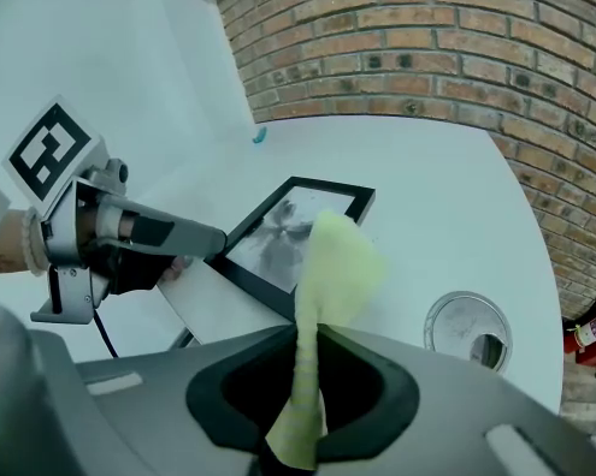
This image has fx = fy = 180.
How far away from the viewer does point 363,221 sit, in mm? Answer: 166
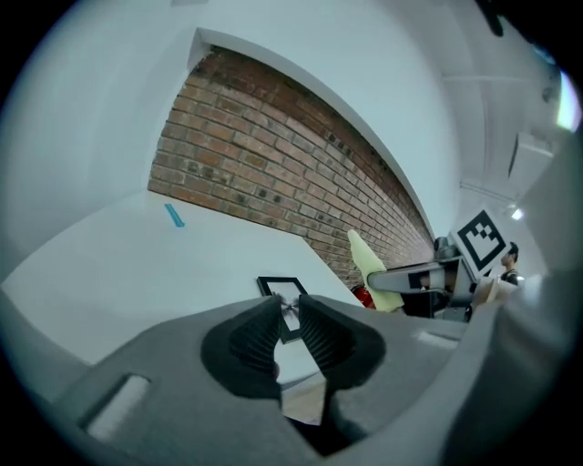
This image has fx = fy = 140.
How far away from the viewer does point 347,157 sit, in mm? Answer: 708
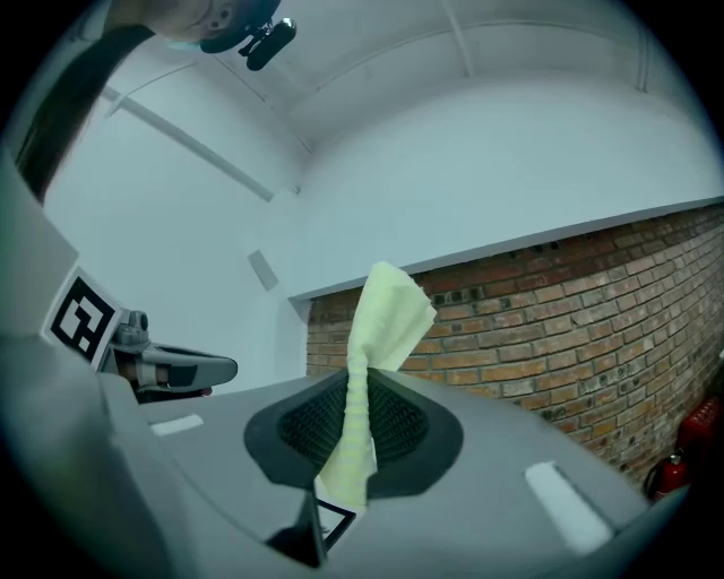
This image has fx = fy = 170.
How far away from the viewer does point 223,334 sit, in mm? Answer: 674
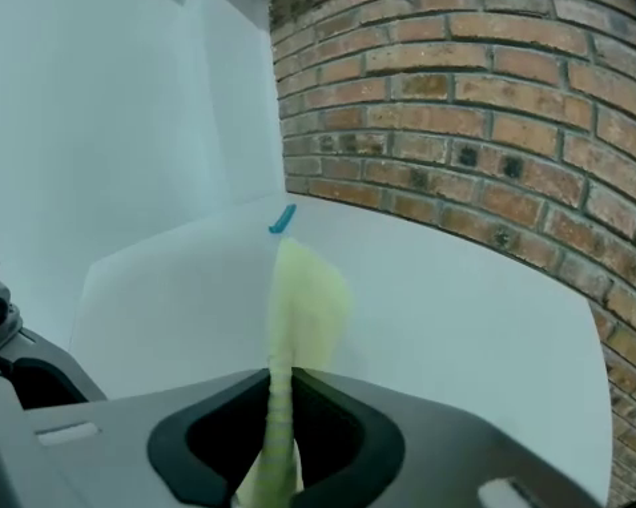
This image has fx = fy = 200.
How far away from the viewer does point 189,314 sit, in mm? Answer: 191
